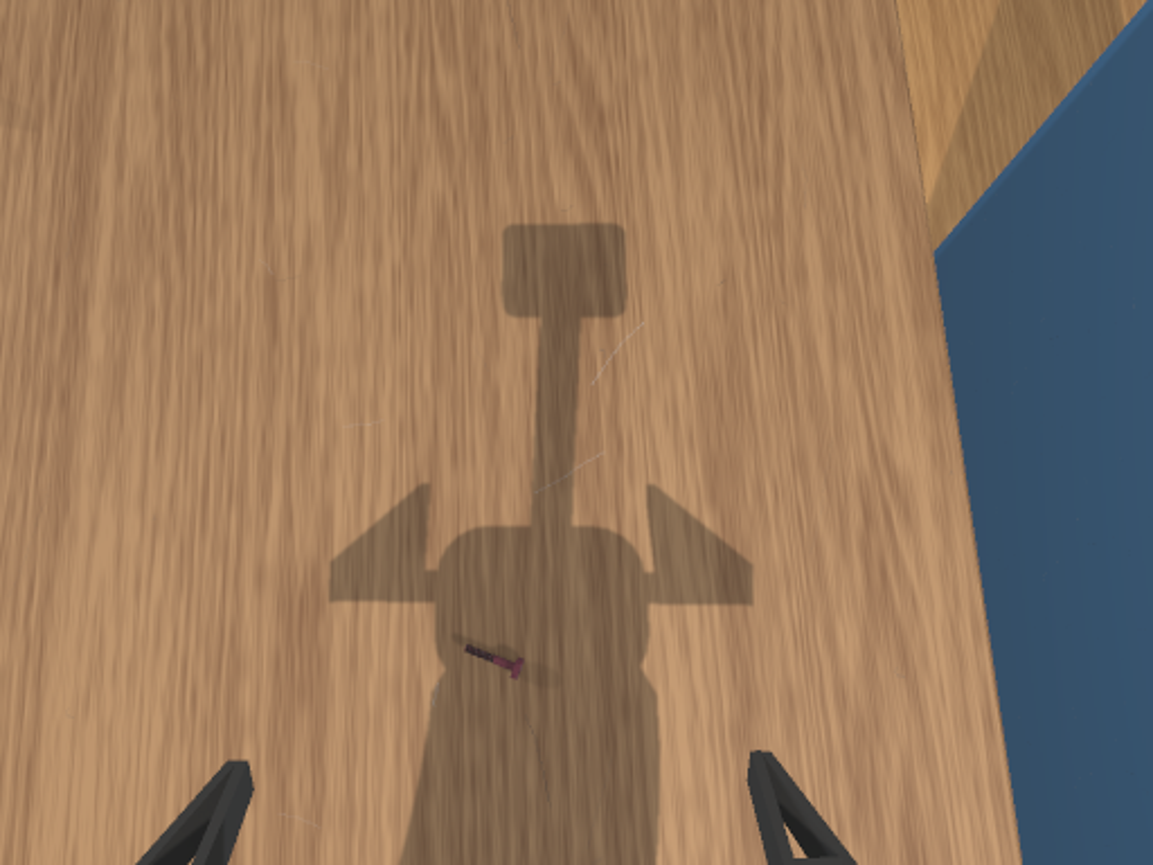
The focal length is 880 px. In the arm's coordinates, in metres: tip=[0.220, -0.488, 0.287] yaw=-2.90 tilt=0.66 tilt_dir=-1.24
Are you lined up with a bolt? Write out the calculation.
Bolt: at (496, 661)
Where the gripper would land if it went straight down: (574, 678)
Offset right in the picture ≈ -0.035 m
Offset up in the picture ≈ 0.008 m
Picture right, in the arm's axes = (cos(yaw), sin(yaw)) = (cos(-2.90), sin(-2.90)) = (-0.971, -0.239)
Picture up, in the arm's axes = (-sin(yaw), cos(yaw)) = (0.239, -0.971)
Move = offset right × picture right + offset up × picture up = -0.035 × (-0.971, -0.239) + 0.008 × (0.239, -0.971) = (0.036, 0.001) m
Target = tip + move = (0.220, -0.488) + (0.036, 0.001) = (0.256, -0.487) m
Length of the move = √(0.036² + 0.001²) = 0.036 m
Lined up (within 0.02 m)? 0.036 ≥ 0.02, so no
